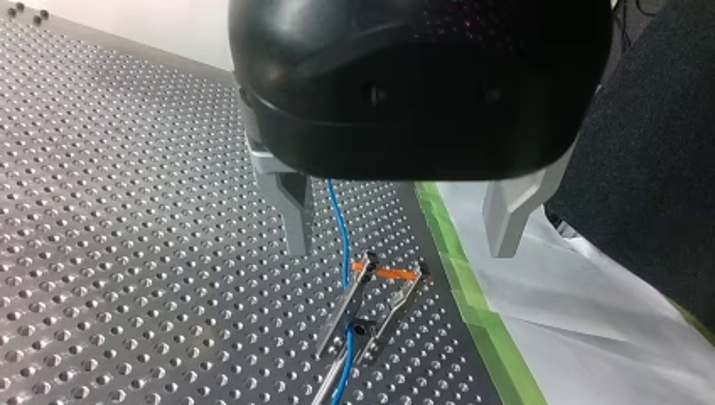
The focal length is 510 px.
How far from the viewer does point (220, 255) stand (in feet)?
1.466

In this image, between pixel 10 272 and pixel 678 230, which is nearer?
pixel 10 272

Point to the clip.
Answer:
(385,275)

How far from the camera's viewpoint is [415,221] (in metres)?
0.637

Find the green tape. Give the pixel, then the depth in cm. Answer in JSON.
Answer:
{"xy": [459, 279], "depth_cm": 56.8}

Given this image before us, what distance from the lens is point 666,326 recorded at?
2.273 feet

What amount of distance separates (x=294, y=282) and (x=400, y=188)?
0.291 m

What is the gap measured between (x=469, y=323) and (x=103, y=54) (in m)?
0.576

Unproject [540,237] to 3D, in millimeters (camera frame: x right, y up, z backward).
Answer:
(280, -29, -812)

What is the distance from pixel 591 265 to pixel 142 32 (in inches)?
39.45

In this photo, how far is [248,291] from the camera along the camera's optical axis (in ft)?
1.380

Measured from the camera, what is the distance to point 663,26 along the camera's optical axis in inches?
30.59

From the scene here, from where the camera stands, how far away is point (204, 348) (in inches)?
14.08

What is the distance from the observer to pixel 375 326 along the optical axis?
0.254m

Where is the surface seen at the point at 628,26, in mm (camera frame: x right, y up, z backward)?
(597, 434, -1159)

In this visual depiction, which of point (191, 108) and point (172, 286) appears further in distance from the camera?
point (191, 108)

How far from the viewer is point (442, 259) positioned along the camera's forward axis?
588mm

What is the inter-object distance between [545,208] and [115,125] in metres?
0.717

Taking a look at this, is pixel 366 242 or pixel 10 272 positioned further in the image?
pixel 366 242
